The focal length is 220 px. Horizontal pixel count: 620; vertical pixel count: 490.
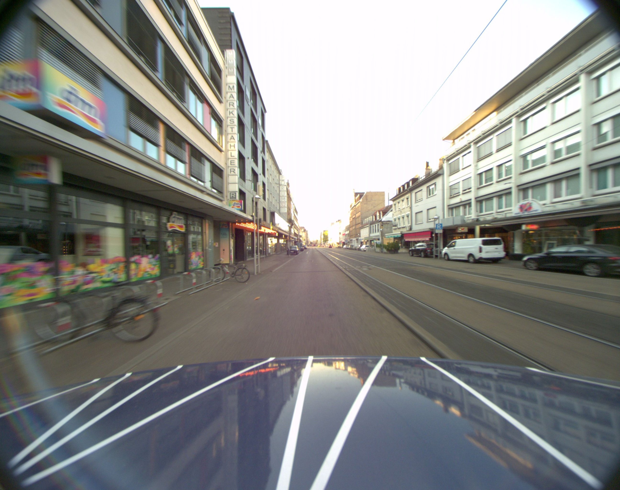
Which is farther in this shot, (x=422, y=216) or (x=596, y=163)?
(x=422, y=216)

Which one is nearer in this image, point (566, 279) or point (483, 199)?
point (566, 279)

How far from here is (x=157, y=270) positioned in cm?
920

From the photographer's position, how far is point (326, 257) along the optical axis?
26447mm

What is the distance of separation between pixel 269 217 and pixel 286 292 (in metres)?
26.8

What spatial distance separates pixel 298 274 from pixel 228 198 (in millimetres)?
8922

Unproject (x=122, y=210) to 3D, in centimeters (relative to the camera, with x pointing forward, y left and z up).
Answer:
(752, 651, 126)

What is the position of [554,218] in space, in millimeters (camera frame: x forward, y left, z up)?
(13524, -15092, 1811)

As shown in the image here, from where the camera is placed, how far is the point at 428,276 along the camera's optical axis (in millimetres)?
10159

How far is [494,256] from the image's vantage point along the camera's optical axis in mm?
15918

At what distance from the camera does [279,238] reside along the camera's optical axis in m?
42.8

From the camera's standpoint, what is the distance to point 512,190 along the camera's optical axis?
59.6ft

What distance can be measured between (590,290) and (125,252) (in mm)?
16000

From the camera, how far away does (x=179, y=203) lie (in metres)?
9.10

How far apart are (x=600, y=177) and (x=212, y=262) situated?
2434 cm

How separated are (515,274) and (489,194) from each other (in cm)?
1218

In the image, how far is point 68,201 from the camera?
6.18 metres

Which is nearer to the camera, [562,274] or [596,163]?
[562,274]

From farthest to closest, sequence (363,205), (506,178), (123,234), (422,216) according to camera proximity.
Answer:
(363,205) → (422,216) → (506,178) → (123,234)

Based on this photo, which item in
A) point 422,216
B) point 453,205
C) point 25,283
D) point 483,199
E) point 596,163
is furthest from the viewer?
point 422,216

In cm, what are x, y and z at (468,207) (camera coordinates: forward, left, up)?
(2364, -1704, 437)

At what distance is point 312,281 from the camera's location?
1011 cm

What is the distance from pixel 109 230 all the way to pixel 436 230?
24399mm
